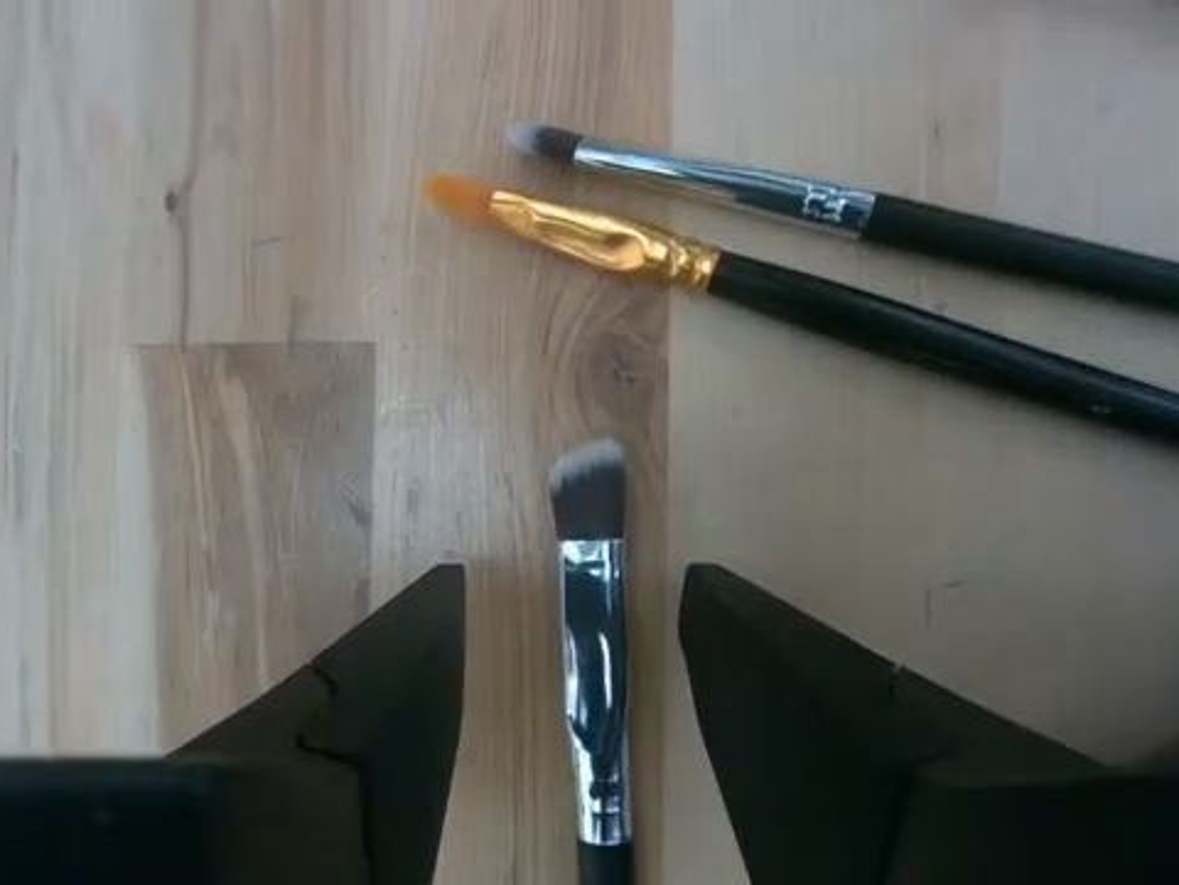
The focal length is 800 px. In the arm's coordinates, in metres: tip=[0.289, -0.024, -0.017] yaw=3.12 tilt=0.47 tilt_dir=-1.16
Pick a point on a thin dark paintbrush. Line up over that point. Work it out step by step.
Thin dark paintbrush: pixel (588, 645)
Going straight down, the gripper lands at: (594, 588)
Gap right in the picture: about -0.001 m
Gap up in the picture: about -0.008 m
Picture right, in the arm's axes = (cos(yaw), sin(yaw)) = (cos(3.12), sin(3.12)) = (-1.000, 0.022)
Picture up, in the arm's axes = (-sin(yaw), cos(yaw)) = (-0.022, -1.000)
Move = gap right * picture right + gap up * picture up = -0.001 * (-1.000, 0.022) + (-0.008) * (-0.022, -1.000) = (0.001, 0.008) m
Target = tip + move = (0.289, -0.024) + (0.001, 0.008) = (0.290, -0.016) m
Distance to move = sqrt(0.001^2 + 0.008^2) = 0.008 m
Lined up already (within 0.02 m)? 0.008 < 0.02, so yes
